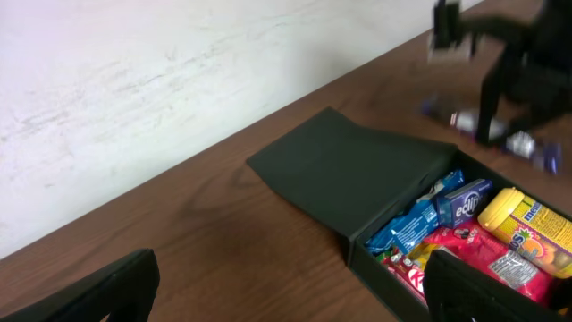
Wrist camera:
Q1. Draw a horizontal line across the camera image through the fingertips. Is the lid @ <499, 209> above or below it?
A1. above

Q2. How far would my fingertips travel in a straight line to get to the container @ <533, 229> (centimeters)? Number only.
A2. 33.0

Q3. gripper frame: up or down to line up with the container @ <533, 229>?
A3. down

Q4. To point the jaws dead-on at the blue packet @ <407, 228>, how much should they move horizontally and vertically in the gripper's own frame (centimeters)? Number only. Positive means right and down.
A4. (14.6, 15.5)

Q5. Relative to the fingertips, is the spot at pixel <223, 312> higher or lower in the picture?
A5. lower

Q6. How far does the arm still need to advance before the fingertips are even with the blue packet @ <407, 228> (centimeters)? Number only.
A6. 20.9

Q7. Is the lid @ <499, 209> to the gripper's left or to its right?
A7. right

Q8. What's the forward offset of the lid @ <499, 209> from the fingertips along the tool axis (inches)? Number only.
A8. 7.6

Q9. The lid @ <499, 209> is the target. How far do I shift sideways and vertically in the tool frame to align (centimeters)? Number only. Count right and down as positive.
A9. (23.6, 11.8)

